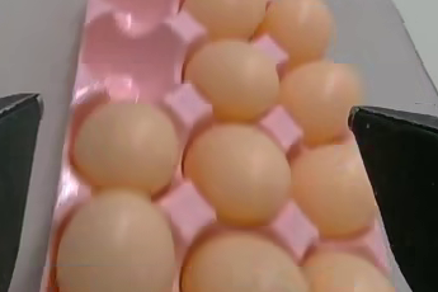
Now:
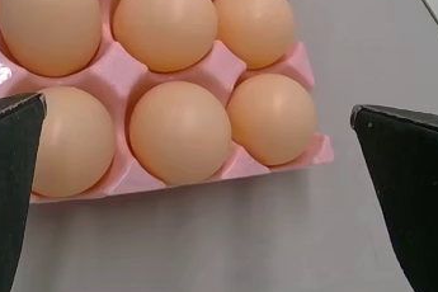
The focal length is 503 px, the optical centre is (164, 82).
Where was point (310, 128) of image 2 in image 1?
out of view
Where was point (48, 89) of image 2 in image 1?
out of view
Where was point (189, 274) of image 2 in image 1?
out of view
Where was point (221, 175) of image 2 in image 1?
out of view
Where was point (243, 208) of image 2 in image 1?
out of view
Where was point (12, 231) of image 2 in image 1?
on the gripper
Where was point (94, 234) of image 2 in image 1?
out of view
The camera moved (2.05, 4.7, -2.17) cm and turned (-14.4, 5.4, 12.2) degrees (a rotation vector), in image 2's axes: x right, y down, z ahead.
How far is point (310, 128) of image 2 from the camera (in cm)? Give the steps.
In image 1: out of view, so can't triangulate
Estimated depth ≈ 20.0 cm
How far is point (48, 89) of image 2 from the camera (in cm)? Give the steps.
In image 1: out of view, so can't triangulate
Estimated depth ≈ 17.9 cm
